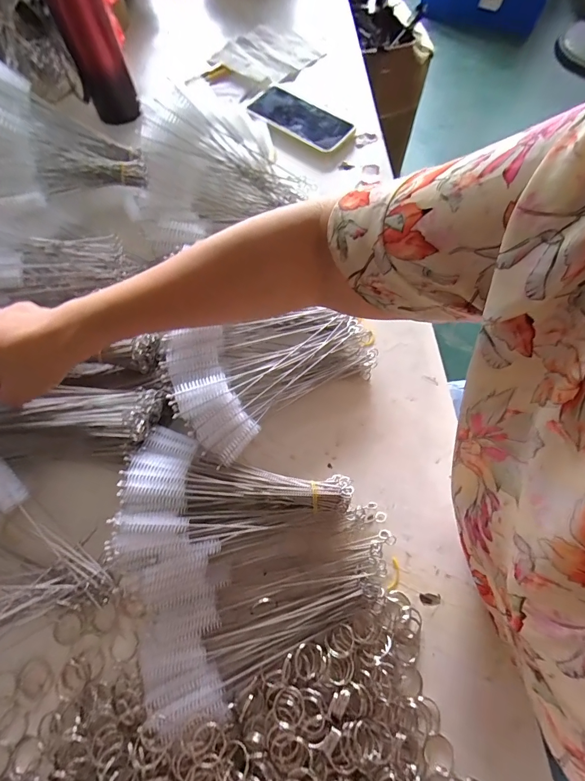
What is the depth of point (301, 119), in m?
0.552
